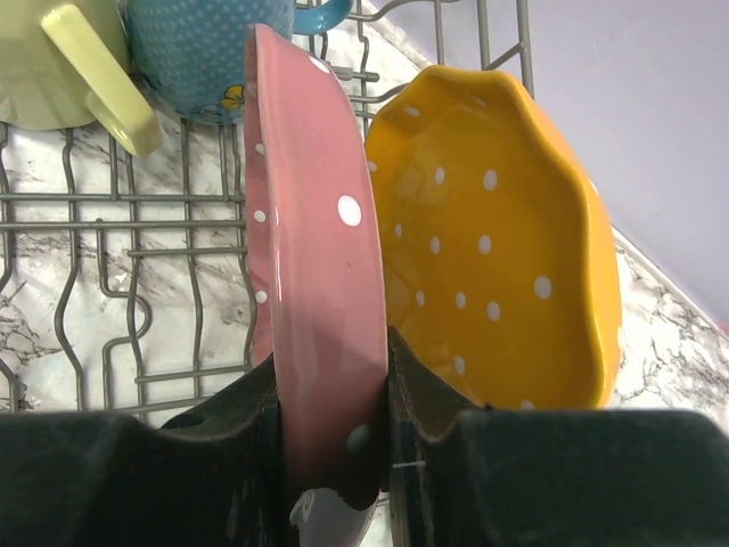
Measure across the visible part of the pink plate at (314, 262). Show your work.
Actual size ≈ 10.1 cm
Opposite edges: (302, 49), (329, 488)
Size in the image = sqrt((329 - 302)^2 + (488 - 49)^2) = 440 px
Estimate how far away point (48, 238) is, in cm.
23.5
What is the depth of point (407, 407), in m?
0.080
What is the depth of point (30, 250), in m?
0.232
